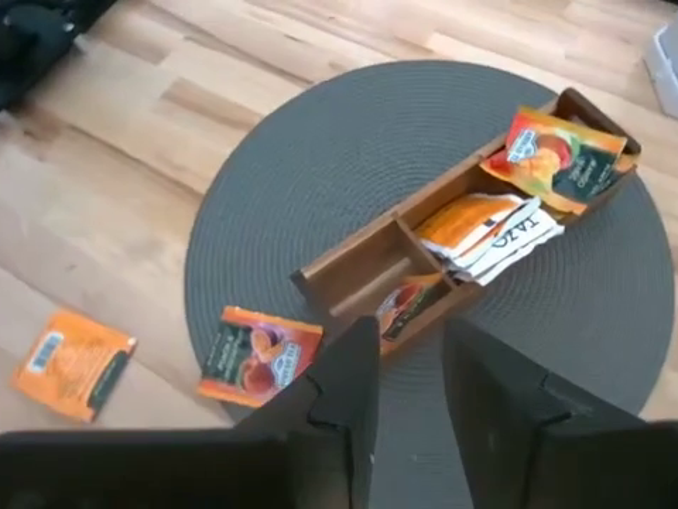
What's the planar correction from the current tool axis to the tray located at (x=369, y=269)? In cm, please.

1.2 cm left and 6.9 cm down

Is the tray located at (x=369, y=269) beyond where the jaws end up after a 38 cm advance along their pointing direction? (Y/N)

N

